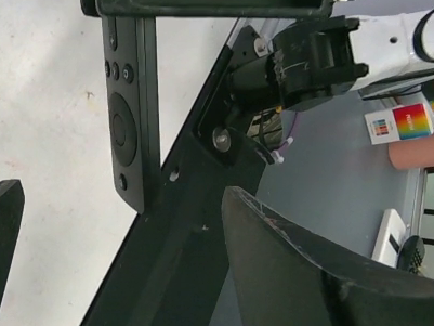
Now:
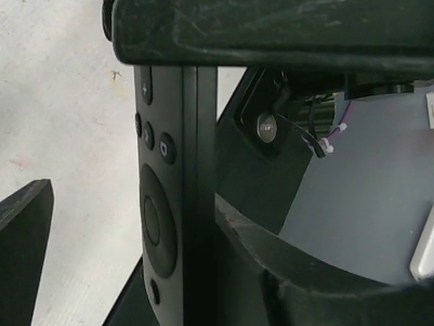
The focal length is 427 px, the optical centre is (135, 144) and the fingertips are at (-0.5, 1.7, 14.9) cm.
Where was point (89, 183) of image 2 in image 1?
[71, 182]
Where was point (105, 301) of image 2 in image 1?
[91, 285]
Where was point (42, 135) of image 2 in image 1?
[31, 142]
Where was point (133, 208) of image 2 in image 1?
[110, 205]
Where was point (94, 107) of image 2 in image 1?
[73, 121]
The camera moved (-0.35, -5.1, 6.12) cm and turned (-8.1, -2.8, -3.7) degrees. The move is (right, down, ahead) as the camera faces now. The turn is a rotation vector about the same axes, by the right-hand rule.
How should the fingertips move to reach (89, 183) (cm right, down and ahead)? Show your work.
Match in image 1: (71, 182)
Lens distortion: small
Corrected for the turn = (71, 182) rotated by (8.1, 2.8, 3.7) degrees = (92, 118)
Disparity in y = 118 - 183 = -65 px
Pixels from centre = 118 - 144 = -26 px
Depth = (focal length * move down - pixels from centre * move ahead) / disparity = (427 * (-5.1) - (-26) * 6.12) / (-65) = (-2177.7 - (-159.12)) / (-65) = -2018.58 / (-65) = 31.1 cm
Right of the camera = (x - centre x) * depth / focal length = (89 - 135) * 31.1 / 427 = -3.4 cm
Down from the camera = (y - centre y) * depth / focal length = (183 - 144) * 31.1 / 427 = 2.8 cm
Offset = (right, down, depth) - fingertips = (-3.4, 2.8, 31.1) - (-0.5, 1.7, 14.9) = (-2.9, 1.1, 16.2) cm
Would the fingertips close on that exact spot? no
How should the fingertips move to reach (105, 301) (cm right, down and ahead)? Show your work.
Match in image 1: (91, 285)
Lens distortion: small
Corrected for the turn = (91, 285) rotated by (8.1, 2.8, 3.7) degrees = (106, 218)
Disparity in y = 218 - 301 = -83 px
Pixels from centre = 218 - 144 = 74 px
Depth = (focal length * move down - pixels from centre * move ahead) / disparity = (427 * (-5.1) - 74 * 6.12) / (-83) = (-2177.7 - 452.88) / (-83) = -2630.58 / (-83) = 31.7 cm
Right of the camera = (x - centre x) * depth / focal length = (105 - 135) * 31.7 / 427 = -2.2 cm
Down from the camera = (y - centre y) * depth / focal length = (301 - 144) * 31.7 / 427 = 11.7 cm
Offset = (right, down, depth) - fingertips = (-2.2, 11.7, 31.7) - (-0.5, 1.7, 14.9) = (-1.7, 10.0, 16.8) cm
Would the fingertips close on that exact spot? no
